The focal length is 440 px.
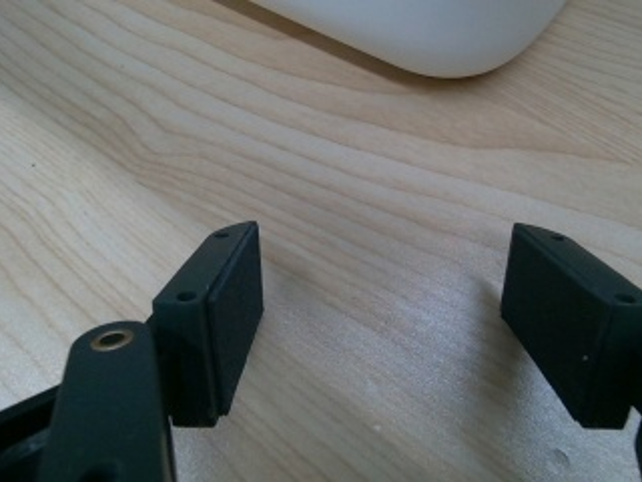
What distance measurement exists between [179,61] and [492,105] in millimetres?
106

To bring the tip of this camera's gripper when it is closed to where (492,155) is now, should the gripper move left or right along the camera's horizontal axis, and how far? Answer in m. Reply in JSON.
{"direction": "right", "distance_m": 0.035}

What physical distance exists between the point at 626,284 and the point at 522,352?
0.122ft

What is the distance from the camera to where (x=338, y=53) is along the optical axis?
150 mm

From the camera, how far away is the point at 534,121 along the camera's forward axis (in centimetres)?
13.2

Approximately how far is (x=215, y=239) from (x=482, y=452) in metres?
0.070

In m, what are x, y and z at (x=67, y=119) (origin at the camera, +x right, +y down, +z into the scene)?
(-0.079, -0.038, 0.141)

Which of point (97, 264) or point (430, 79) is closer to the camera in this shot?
point (97, 264)

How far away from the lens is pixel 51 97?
5.76 inches

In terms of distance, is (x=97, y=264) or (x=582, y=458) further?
(x=97, y=264)

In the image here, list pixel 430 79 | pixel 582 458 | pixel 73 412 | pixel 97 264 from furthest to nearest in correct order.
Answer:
1. pixel 430 79
2. pixel 97 264
3. pixel 582 458
4. pixel 73 412

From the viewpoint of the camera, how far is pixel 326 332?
104 mm

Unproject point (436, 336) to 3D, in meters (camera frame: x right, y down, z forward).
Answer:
(0.027, 0.023, 0.102)

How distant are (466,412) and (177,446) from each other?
0.062 metres

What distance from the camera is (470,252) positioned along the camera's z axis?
0.366 ft

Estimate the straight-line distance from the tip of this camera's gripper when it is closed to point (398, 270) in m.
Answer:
0.004

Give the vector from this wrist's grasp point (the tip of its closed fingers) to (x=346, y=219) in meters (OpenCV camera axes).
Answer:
(-0.009, -0.012, 0.007)

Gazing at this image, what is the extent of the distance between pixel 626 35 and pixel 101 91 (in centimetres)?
18.4

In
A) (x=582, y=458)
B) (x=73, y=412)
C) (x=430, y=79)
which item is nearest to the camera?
(x=73, y=412)

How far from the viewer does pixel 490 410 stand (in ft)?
0.305

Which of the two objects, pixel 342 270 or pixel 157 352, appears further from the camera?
pixel 342 270

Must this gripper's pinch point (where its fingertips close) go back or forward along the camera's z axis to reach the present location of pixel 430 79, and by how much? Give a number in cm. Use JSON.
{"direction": "forward", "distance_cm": 3.1}

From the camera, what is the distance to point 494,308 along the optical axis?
10.4cm

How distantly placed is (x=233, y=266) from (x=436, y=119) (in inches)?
3.44

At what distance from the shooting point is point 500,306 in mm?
104

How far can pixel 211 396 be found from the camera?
68 mm

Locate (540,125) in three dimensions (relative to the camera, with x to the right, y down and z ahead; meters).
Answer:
(0.068, -0.036, 0.131)
